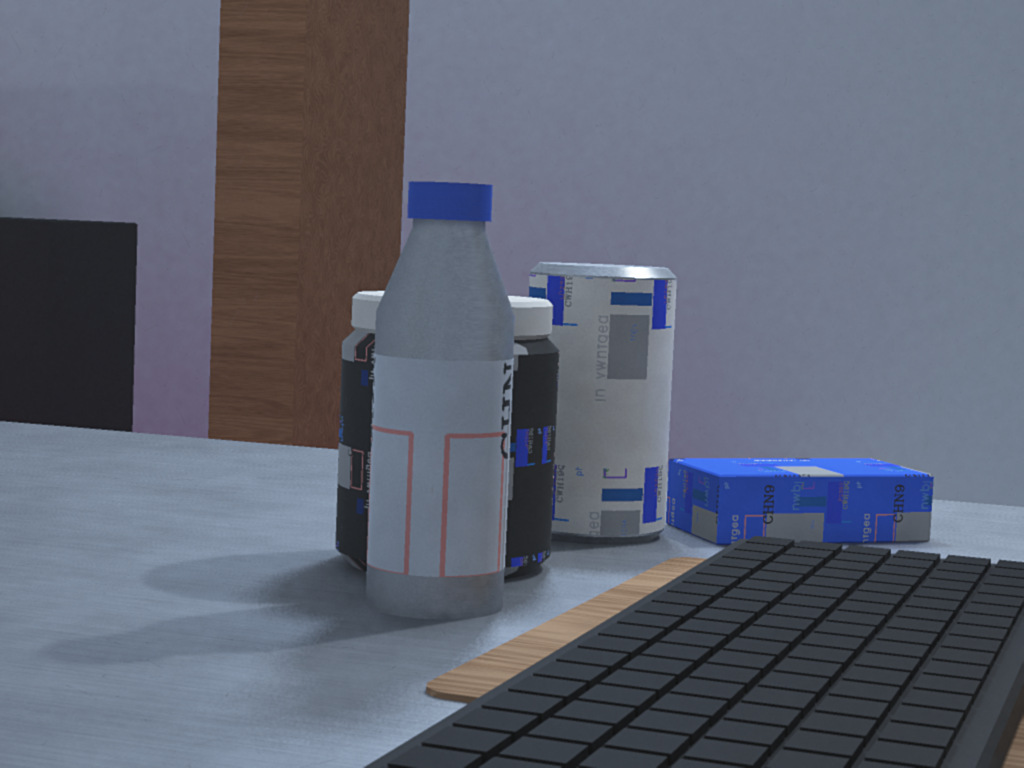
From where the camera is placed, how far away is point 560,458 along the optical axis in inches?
32.26

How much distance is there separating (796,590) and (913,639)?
75 mm

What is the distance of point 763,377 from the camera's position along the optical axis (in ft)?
17.20

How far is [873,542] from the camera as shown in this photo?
859 mm

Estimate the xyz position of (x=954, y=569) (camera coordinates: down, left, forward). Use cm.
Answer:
(6.8, -16.3, 68.7)

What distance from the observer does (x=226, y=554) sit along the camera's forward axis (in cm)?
76.0

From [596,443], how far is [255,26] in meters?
1.70

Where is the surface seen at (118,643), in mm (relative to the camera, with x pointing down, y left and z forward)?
(83, 125, 596)

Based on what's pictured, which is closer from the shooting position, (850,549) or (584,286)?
(850,549)

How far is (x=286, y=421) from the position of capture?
7.952ft

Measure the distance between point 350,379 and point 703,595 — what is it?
184 millimetres

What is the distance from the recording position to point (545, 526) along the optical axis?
742 millimetres

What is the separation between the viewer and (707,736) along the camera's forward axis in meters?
0.44

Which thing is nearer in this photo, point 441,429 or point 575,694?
point 575,694

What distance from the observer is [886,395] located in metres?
5.53

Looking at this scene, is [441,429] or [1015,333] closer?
[441,429]

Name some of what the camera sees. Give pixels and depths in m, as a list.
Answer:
- keyboard [768, 671]: 0.524 m
- can [610, 398]: 0.813 m

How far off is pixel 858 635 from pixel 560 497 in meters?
0.27
